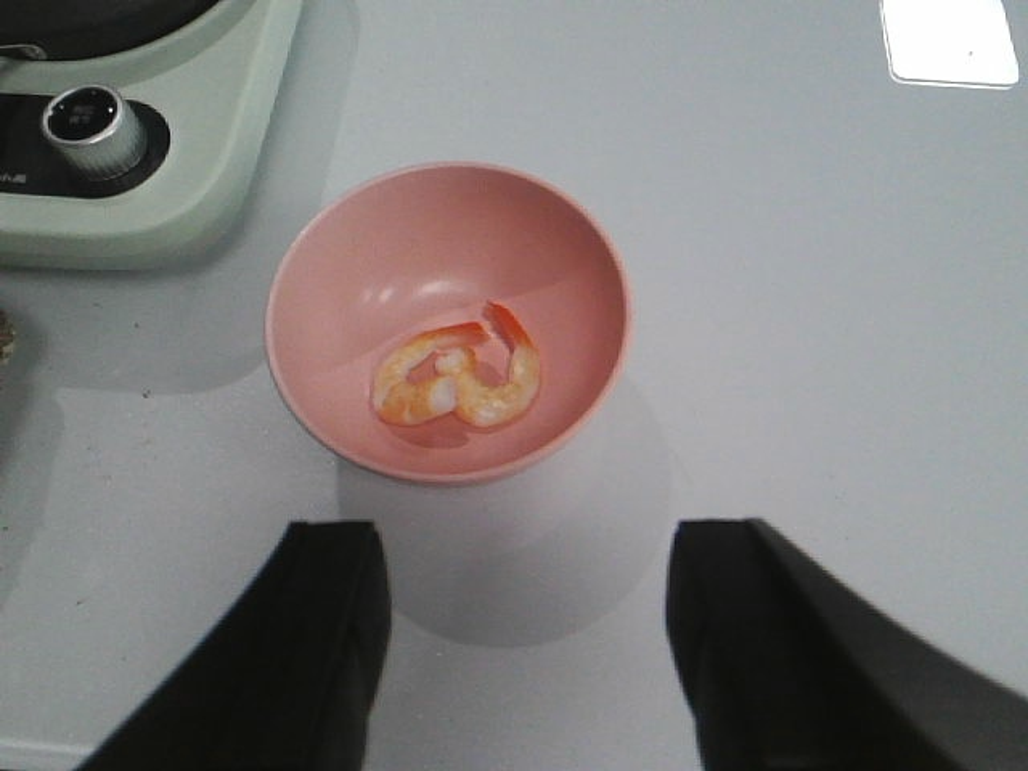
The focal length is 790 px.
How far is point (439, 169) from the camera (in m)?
0.321
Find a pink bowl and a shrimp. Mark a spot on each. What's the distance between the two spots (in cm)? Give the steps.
Pink bowl: at (408, 256), depth ~ 33.9 cm
Shrimp: at (405, 402), depth ~ 31.9 cm
Offset across the image ~ 6.2 cm
Depth offset = 33.9 - 31.9 = 2.0 cm
Straight-line distance = sqrt(offset across the image**2 + depth offset**2) = sqrt(6.2**2 + 2.0**2) = 6.5 cm
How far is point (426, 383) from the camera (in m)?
0.323
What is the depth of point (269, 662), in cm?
8.4
